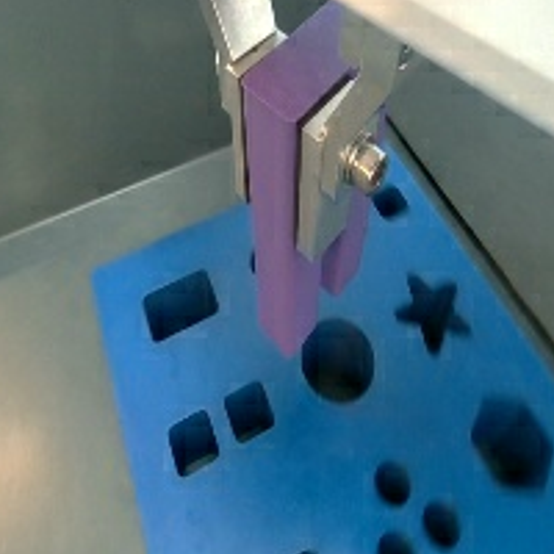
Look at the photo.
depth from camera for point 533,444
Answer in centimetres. approx. 23.9 centimetres
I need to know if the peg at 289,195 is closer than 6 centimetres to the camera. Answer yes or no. no
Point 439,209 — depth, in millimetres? approx. 371 millimetres
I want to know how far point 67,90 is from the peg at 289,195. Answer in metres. approx. 0.267 metres
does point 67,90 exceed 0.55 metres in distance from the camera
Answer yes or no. no
